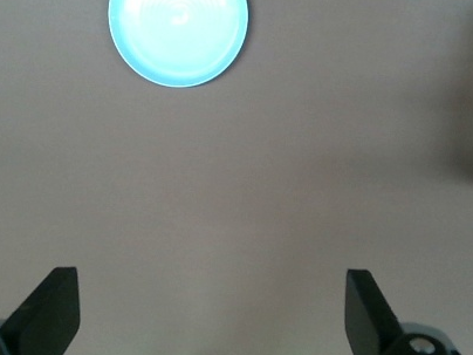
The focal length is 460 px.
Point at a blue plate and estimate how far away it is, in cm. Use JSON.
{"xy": [178, 1], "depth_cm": 59.7}
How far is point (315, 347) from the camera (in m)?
0.690
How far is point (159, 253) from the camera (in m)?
0.680
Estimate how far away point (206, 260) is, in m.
0.675
